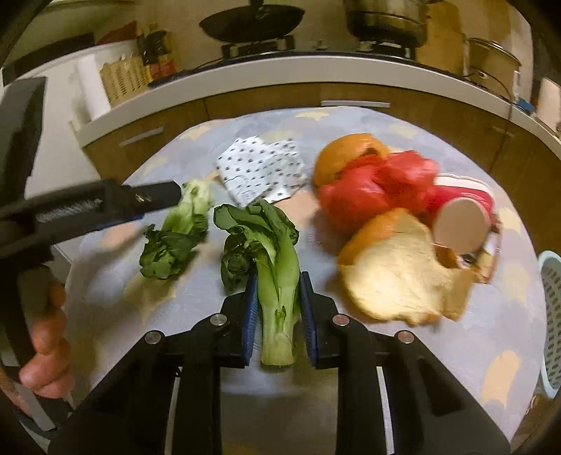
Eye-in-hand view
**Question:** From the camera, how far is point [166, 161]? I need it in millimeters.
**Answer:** 279 millimeters

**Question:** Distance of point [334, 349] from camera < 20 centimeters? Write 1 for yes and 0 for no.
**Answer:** 1

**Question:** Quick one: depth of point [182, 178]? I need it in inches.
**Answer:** 9.7 inches

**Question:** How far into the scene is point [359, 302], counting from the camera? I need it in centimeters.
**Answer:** 11.5 centimeters

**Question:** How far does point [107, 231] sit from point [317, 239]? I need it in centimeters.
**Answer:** 24.5 centimeters

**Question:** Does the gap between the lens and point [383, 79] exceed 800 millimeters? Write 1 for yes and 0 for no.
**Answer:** 0

